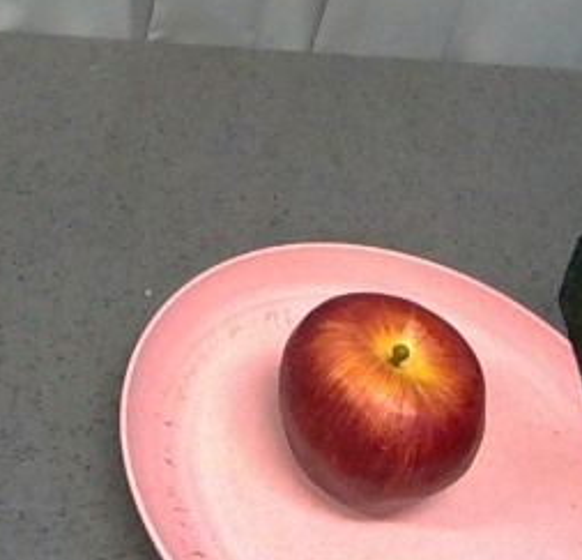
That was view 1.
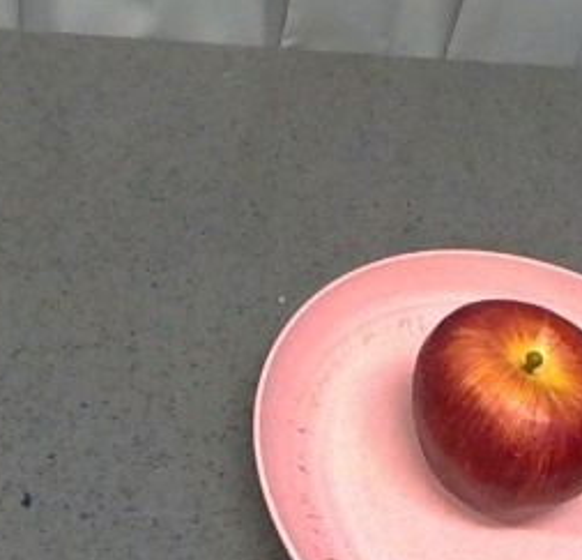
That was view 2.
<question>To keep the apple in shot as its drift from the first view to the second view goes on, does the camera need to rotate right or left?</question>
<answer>right</answer>
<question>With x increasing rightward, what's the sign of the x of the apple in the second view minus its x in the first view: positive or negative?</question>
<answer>positive</answer>
